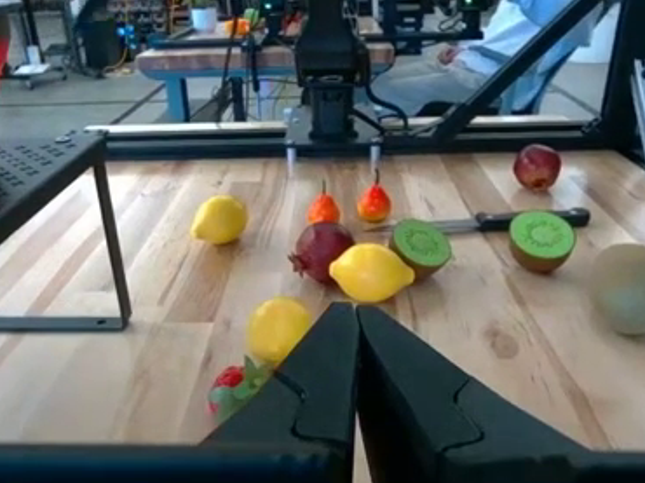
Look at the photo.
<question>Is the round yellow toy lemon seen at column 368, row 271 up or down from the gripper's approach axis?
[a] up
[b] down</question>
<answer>b</answer>
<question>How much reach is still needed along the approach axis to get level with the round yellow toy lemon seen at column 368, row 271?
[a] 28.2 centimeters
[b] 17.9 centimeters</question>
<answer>a</answer>
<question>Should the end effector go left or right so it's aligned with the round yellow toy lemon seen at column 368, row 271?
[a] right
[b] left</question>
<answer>a</answer>
